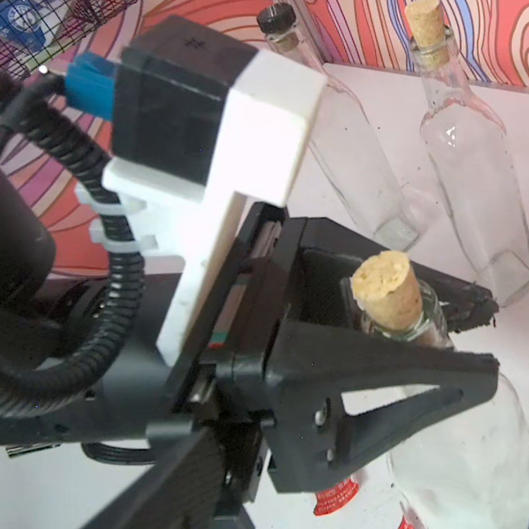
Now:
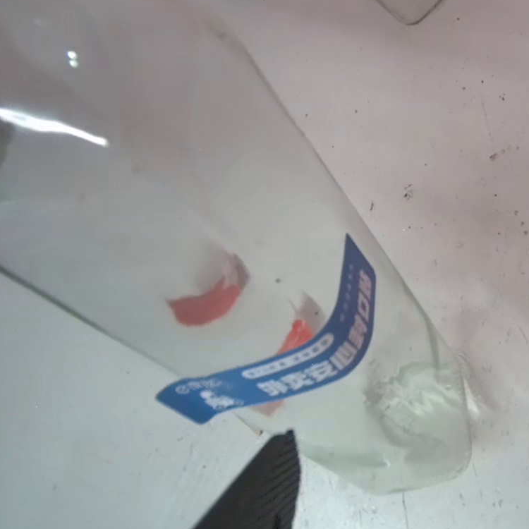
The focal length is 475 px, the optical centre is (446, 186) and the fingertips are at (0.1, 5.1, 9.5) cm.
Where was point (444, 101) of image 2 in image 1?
[521, 368]
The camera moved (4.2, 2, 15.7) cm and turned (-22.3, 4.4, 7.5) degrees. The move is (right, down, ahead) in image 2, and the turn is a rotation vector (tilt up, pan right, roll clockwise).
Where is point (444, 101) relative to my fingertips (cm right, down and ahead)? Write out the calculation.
In image 1: (521, 368)
Lens distortion: small, but non-square pixels can throw off triangulation
Depth by eye ≈ 29.2 cm
Right of the camera ≈ -0.1 cm
Down from the camera ≈ -4.9 cm
From the fingertips = (right, down, depth) − fingertips = (-0.1, -4.9, 29.2) − (0.1, 5.1, 9.5) = (-0.2, -10.0, 19.7) cm
Would the fingertips close on that exact spot? no
